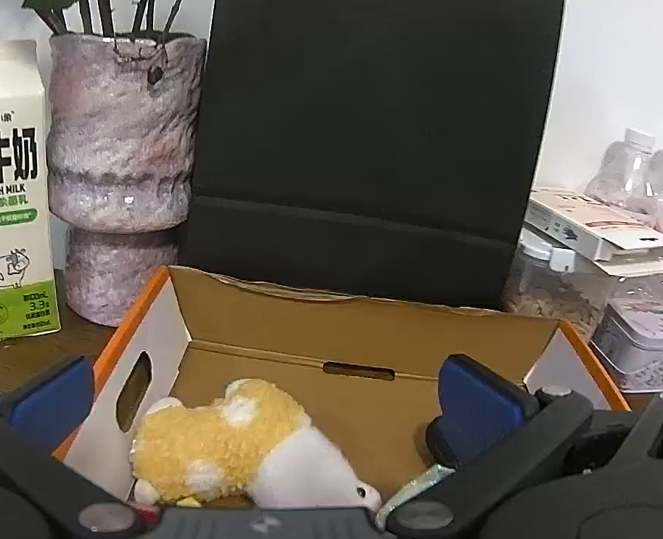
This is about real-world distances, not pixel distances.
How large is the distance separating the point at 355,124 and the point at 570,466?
1.048ft

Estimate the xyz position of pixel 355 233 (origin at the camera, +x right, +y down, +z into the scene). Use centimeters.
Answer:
(1.8, -2.6, 40.5)

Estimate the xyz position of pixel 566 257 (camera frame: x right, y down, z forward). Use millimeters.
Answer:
(190, -6, 409)

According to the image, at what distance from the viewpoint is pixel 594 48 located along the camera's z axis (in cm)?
45.9

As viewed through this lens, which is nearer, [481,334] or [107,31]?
[107,31]

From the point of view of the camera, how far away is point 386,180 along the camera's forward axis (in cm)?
39.2

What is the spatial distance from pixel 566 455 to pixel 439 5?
335 mm

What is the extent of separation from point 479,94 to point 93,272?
0.330 metres

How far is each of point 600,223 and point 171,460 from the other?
36.8 cm

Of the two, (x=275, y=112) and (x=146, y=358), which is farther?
(x=275, y=112)

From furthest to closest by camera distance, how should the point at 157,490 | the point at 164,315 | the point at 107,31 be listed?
the point at 164,315
the point at 107,31
the point at 157,490

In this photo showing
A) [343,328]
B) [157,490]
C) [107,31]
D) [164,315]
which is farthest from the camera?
[343,328]

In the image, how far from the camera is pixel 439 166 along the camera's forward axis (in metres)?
0.386

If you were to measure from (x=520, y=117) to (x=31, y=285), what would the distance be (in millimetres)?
392

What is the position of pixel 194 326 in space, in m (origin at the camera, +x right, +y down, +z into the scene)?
(-0.109, 0.046, 0.421)

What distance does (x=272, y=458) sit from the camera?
0.901 feet

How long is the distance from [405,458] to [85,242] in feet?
0.969

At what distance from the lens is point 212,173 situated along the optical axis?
384 millimetres

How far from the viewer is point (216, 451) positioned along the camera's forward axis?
0.889ft

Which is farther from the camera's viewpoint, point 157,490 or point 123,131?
point 123,131

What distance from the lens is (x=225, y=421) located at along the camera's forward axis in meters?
0.284

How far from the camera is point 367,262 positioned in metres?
0.413

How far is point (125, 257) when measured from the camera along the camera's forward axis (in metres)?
0.408
